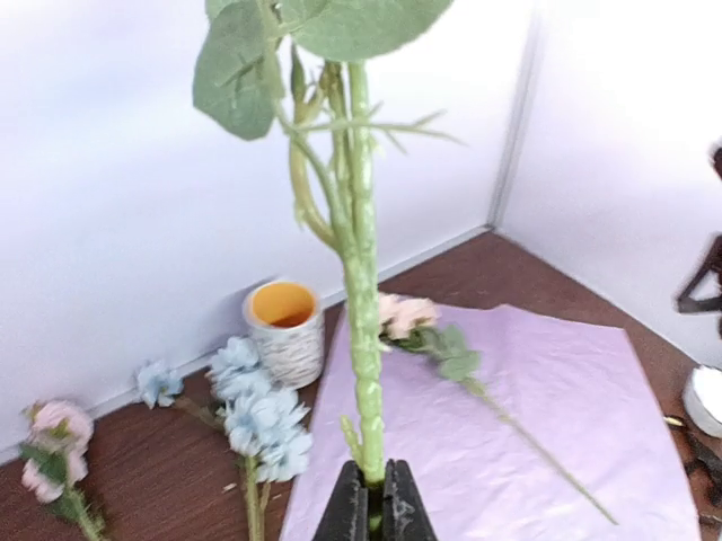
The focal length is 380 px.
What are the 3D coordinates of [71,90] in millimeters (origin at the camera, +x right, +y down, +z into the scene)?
(-277, -178, 245)

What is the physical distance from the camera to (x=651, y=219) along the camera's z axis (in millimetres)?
614

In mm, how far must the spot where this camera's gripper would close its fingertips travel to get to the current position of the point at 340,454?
351

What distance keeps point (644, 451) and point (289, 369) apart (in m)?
0.51

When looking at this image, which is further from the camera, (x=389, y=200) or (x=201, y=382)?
(x=389, y=200)

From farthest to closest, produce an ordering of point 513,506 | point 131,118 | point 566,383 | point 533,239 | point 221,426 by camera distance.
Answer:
point 533,239 > point 566,383 > point 221,426 > point 513,506 > point 131,118

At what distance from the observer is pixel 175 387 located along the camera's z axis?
445 millimetres

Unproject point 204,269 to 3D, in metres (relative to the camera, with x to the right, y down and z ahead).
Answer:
(-0.211, -0.016, 0.452)

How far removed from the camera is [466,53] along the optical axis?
0.56 metres

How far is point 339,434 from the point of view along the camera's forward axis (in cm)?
43.2

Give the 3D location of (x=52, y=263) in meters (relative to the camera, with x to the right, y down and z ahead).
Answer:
(-0.339, -0.020, 0.306)

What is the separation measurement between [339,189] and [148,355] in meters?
0.49

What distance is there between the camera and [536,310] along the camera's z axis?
64.6 centimetres

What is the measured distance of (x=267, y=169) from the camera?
445 millimetres

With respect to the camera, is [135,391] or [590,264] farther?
[590,264]

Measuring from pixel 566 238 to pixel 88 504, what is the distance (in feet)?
3.23

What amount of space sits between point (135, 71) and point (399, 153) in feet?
1.35

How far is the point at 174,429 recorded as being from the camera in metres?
0.41

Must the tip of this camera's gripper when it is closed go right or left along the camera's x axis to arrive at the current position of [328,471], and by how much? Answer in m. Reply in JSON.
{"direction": "left", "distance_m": 0.048}

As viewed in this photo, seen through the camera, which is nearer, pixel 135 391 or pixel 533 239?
pixel 135 391

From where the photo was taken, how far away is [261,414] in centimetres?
35.3

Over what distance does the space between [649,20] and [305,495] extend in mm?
934

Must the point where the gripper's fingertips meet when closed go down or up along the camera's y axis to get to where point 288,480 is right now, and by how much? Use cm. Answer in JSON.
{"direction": "down", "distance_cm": 16.7}

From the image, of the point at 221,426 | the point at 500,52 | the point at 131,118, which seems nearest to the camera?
the point at 131,118

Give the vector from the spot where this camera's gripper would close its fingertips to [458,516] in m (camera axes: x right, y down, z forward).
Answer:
(0.095, 0.204, 0.261)

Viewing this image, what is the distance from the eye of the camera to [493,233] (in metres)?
0.85

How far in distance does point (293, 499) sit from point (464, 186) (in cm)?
65.6
